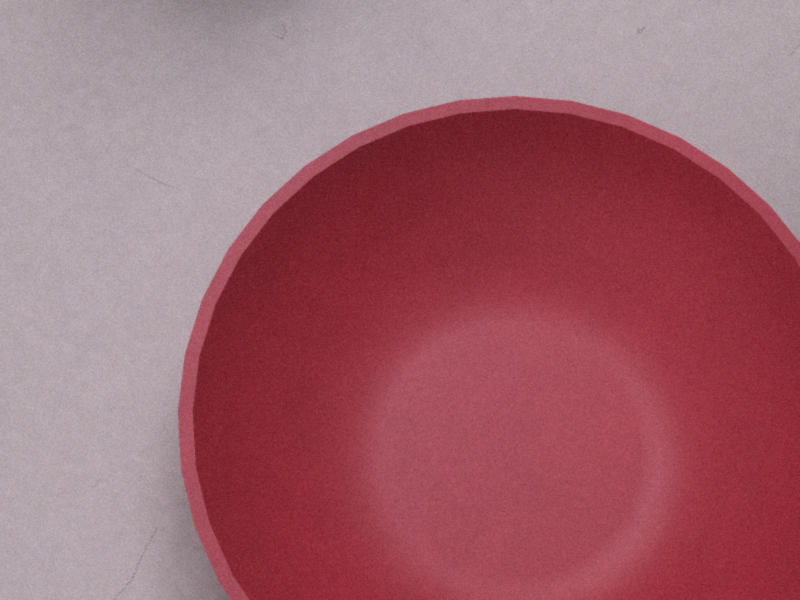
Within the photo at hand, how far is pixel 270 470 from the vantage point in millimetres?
427

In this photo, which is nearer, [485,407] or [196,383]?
[196,383]

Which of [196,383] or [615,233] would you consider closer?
[196,383]

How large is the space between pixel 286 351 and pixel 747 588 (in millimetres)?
109

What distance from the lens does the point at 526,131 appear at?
434mm

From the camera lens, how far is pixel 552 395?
444mm

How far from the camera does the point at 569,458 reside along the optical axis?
440 millimetres

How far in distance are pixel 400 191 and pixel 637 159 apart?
5.2cm

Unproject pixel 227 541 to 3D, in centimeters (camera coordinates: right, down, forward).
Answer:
(-3.5, 4.8, 40.4)

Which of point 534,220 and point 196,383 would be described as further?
point 534,220

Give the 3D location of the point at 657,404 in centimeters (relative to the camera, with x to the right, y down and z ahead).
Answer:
(5.7, 2.3, 44.4)

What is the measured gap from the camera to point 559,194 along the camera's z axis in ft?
1.454

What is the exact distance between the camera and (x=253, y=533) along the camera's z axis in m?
0.415

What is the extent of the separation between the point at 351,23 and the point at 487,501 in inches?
4.69

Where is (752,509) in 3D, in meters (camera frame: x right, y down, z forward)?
(0.074, 0.044, 0.426)

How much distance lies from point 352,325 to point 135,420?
5.2cm

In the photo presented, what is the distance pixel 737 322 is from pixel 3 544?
0.166m

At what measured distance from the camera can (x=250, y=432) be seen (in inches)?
16.74

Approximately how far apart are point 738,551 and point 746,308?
0.052 m

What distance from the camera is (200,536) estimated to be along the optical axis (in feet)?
1.314

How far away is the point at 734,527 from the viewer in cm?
42.6
